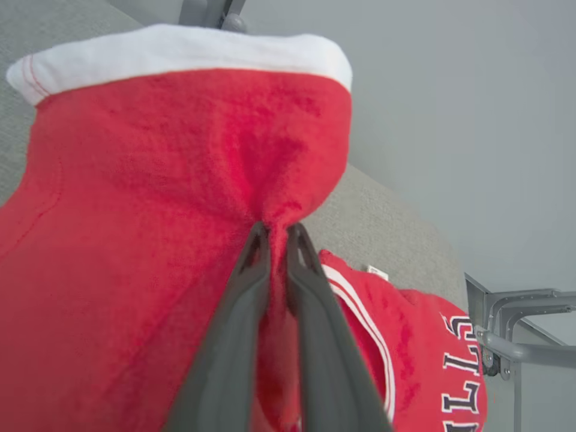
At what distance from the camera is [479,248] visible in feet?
2.580

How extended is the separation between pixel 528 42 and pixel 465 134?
164 millimetres

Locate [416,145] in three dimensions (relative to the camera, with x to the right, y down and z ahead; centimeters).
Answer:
(24.7, -13.6, 56.7)

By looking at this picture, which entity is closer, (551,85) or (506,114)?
(551,85)

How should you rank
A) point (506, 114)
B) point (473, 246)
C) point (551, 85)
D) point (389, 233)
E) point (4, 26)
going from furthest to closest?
point (473, 246), point (506, 114), point (551, 85), point (389, 233), point (4, 26)

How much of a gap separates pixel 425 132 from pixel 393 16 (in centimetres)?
21.3

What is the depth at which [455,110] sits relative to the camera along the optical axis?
48.6 cm

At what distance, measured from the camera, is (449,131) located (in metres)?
0.521

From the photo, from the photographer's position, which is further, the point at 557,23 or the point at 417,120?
the point at 417,120

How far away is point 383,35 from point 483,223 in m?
0.510

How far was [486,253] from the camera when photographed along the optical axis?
0.796 meters

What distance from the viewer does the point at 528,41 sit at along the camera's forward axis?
14.77 inches

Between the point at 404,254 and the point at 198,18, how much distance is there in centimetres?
45.4

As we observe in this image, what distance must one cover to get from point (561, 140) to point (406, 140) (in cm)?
24.1

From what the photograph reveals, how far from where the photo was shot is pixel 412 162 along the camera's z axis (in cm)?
60.7

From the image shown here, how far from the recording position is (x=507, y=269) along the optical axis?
0.818 m

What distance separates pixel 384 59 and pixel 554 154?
343mm

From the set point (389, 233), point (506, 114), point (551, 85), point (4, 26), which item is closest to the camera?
point (4, 26)

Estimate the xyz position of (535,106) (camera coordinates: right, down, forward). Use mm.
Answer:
(378, -168, 443)

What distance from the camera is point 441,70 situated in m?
0.438

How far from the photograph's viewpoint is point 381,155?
0.612 m

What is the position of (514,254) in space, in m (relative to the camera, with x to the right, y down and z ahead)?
(0.588, 0.099, 0.764)

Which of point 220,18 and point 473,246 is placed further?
point 473,246
